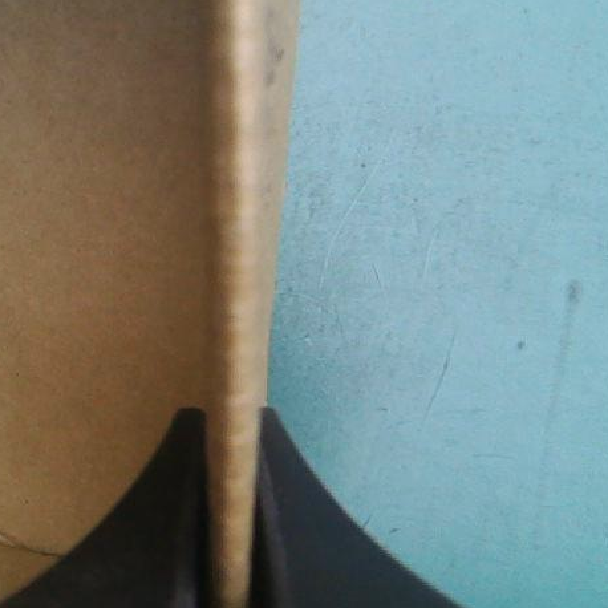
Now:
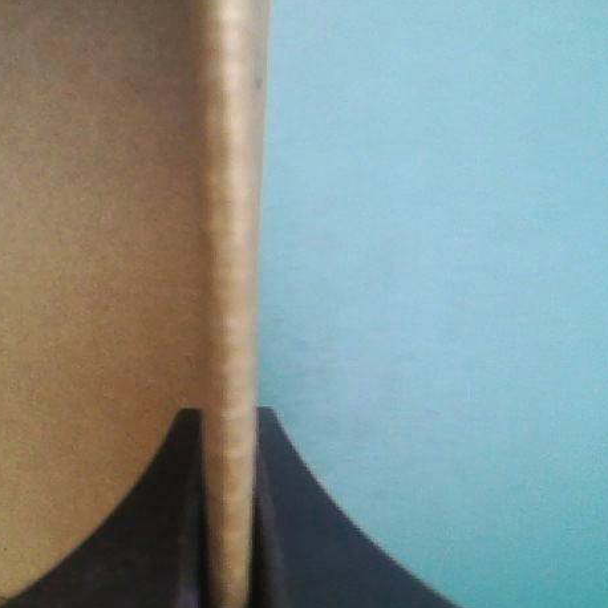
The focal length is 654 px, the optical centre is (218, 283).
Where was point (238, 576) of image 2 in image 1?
moved
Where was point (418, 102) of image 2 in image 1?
out of view
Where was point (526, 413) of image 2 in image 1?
out of view
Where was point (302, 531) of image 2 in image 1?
on the gripper
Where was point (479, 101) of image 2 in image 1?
out of view
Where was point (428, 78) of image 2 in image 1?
out of view
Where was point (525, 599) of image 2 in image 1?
out of view
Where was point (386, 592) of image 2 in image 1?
on the gripper
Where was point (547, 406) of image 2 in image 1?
out of view
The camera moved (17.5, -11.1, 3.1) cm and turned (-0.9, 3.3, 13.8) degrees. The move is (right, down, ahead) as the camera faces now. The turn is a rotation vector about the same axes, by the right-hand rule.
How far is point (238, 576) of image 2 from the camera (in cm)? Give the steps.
In image 1: it moved, so can't triangulate
Estimated depth ≈ 8.6 cm
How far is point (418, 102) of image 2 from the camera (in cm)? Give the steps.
In image 1: out of view, so can't triangulate
Estimated depth ≈ 31.6 cm
